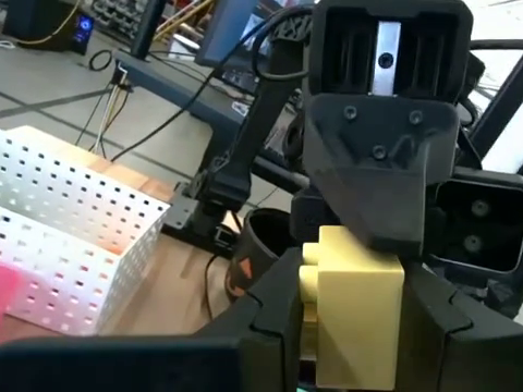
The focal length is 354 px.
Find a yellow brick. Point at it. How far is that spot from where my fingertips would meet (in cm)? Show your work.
Where the fingertips would meet: at (340, 261), depth ≈ 11.0 cm
Yellow brick: at (354, 294), depth ≈ 8.2 cm
Forward = object depth - fingertip depth = 8.2 - 11.0 = -2.8 cm
Right of the fingertips ≈ 0.1 cm
Down from the fingertips ≈ 0.3 cm
Distance = √(forward² + right² + down²) = √((-2.8)² + 0.1² + 0.3²) = 2.8 cm
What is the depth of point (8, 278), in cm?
34.2
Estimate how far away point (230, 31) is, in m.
0.887
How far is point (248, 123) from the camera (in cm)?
55.2
